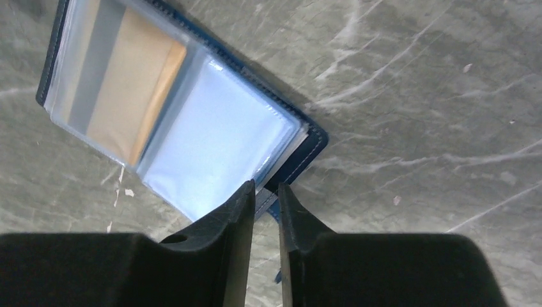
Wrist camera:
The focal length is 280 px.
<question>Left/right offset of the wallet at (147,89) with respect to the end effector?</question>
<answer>64 mm to the left</answer>
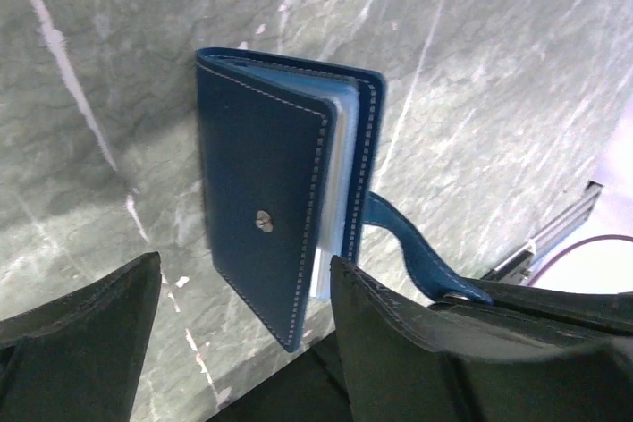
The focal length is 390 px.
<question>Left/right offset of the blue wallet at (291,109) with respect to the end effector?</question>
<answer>15 mm to the right</answer>
